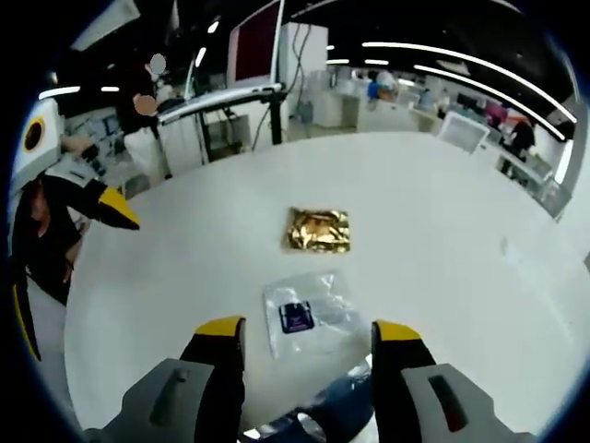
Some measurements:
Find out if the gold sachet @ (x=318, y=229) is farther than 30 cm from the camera no
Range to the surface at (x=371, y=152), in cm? Close to 37.6 cm.
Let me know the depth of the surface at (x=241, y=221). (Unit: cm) Depth: 20.7 cm.
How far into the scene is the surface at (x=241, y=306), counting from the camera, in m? It's 0.133 m away.
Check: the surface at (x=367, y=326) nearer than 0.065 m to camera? no
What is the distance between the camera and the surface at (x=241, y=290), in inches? Its depth is about 5.7 in.
